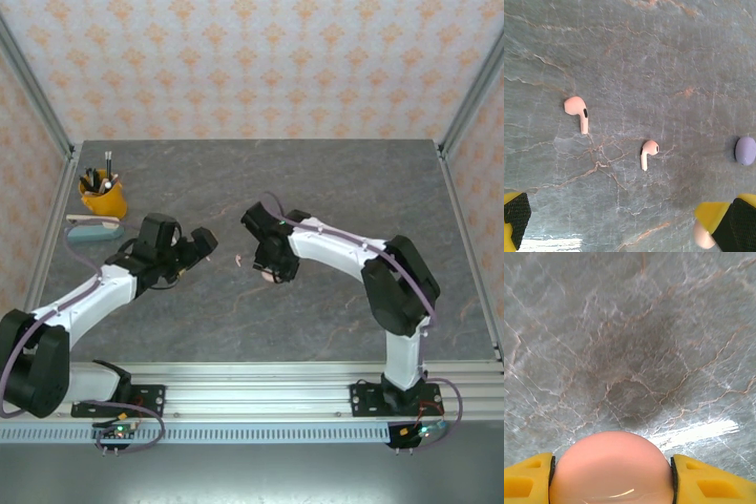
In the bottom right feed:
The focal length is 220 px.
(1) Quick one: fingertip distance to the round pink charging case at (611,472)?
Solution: About 2.2 centimetres straight-line.
